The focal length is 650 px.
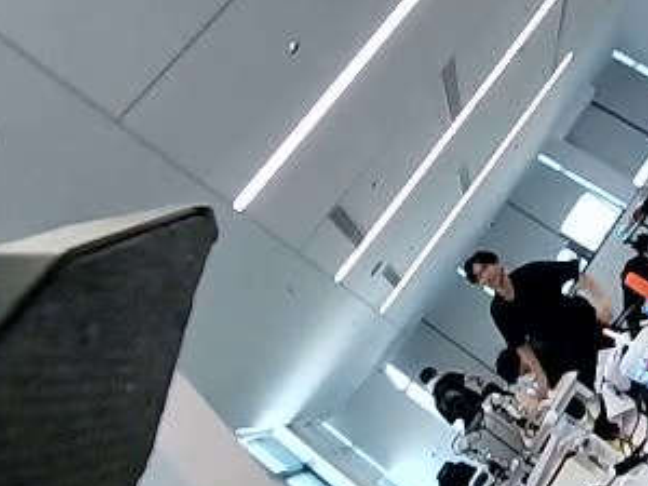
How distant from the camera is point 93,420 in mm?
75

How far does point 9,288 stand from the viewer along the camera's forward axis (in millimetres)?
68

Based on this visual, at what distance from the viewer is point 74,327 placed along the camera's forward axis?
0.234 feet

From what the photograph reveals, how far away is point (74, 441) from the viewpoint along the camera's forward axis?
0.072 meters

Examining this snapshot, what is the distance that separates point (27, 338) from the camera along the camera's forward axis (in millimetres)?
65

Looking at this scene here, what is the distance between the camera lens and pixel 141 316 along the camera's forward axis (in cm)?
8.3

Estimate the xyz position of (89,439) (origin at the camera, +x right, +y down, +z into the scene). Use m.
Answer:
(-0.023, 0.019, 0.074)

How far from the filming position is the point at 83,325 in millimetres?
72

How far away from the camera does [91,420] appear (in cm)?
7.5

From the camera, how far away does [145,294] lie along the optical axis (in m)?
0.084

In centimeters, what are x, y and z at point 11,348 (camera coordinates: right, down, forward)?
(-2.6, 0.9, 6.4)
